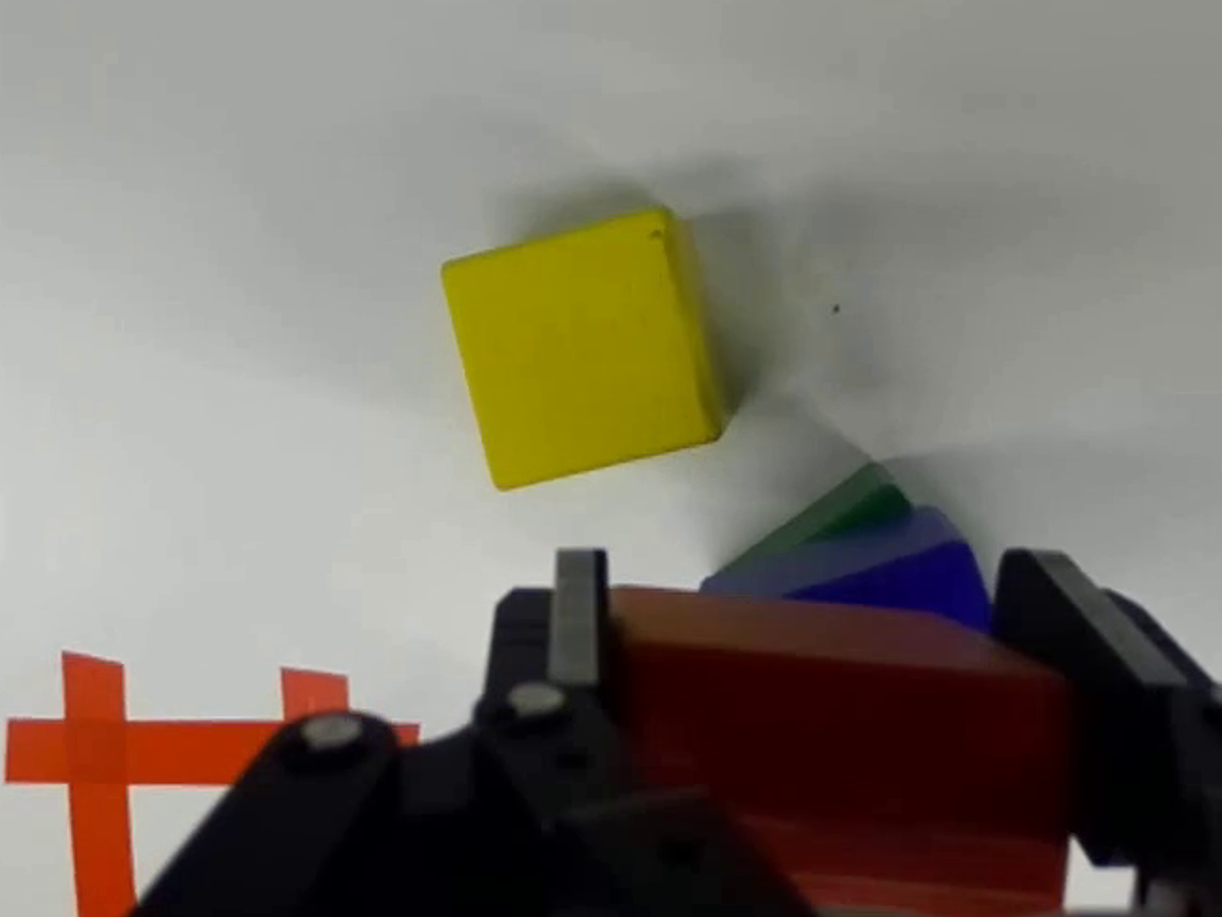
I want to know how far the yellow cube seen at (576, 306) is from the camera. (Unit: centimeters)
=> around 26.2 cm
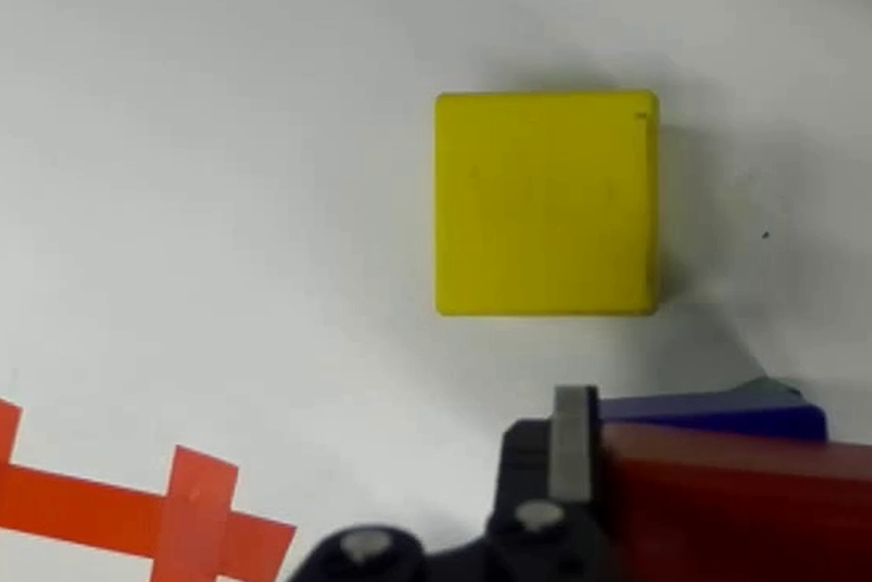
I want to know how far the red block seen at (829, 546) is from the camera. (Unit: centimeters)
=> around 14.2 cm
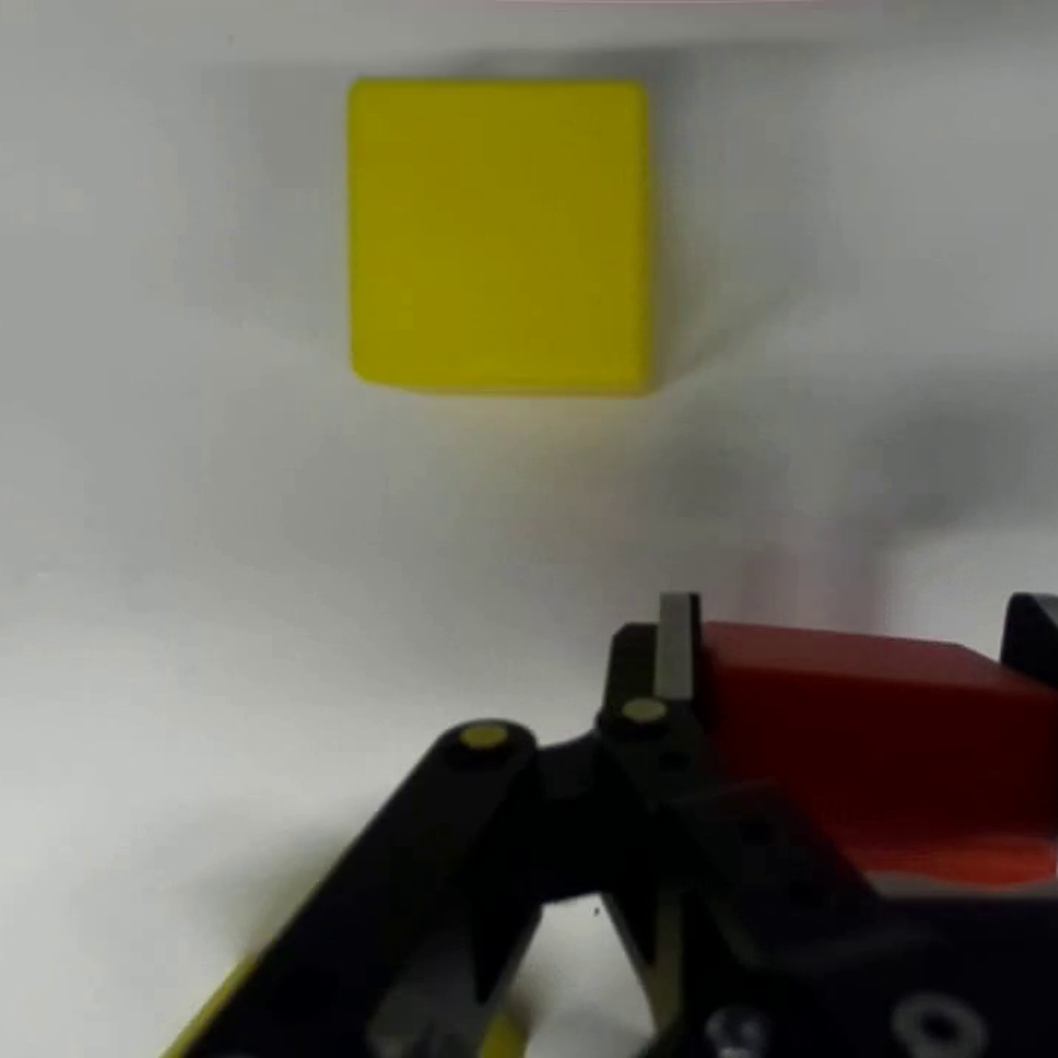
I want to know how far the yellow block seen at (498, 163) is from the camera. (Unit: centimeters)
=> around 16.5 cm
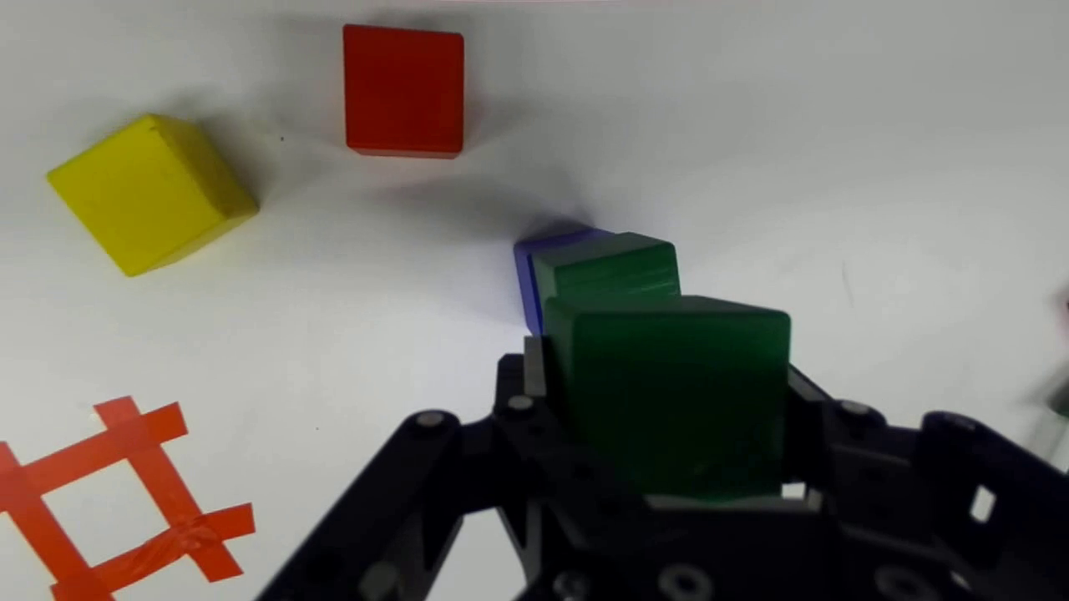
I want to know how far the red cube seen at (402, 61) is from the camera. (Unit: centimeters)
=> around 24.1 cm
